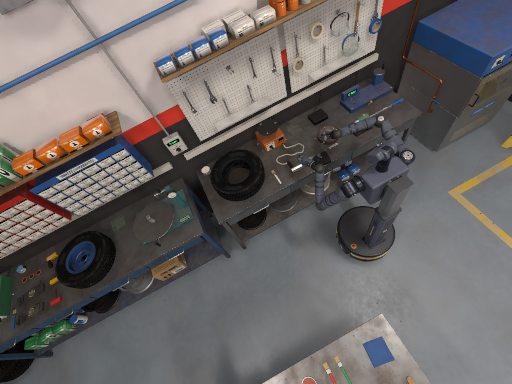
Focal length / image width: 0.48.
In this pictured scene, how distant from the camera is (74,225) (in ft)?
8.036

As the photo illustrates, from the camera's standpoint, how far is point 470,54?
2127mm

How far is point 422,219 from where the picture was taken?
2.700m

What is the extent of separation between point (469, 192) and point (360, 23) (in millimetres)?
2078

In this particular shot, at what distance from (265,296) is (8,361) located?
2709 mm

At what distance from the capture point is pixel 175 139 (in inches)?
84.51

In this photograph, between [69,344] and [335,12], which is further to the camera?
[69,344]

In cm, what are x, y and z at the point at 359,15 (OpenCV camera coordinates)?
(83.8, -142.9, 207.3)

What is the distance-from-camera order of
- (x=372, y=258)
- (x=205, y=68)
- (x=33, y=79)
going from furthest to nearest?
1. (x=372, y=258)
2. (x=205, y=68)
3. (x=33, y=79)

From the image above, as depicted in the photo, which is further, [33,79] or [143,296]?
[143,296]

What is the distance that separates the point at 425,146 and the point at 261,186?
2.248 metres

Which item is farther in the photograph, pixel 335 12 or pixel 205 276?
pixel 205 276

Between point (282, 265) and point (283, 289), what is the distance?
247mm

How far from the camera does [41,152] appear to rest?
1600 millimetres

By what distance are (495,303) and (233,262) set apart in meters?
2.443

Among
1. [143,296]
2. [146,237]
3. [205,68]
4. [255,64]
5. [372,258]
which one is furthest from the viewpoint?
[143,296]

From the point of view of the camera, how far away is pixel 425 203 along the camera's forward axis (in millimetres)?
2775

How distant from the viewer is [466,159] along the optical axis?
2.918 metres

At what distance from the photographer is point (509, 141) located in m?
2.822

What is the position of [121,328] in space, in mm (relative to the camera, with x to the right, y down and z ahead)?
(-1488, 1510, 2832)

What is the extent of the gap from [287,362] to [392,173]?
190.6 centimetres

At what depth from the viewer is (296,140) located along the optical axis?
8.189 feet

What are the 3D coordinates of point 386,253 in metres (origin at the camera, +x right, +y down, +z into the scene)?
(1.285, 0.605, 2.520)
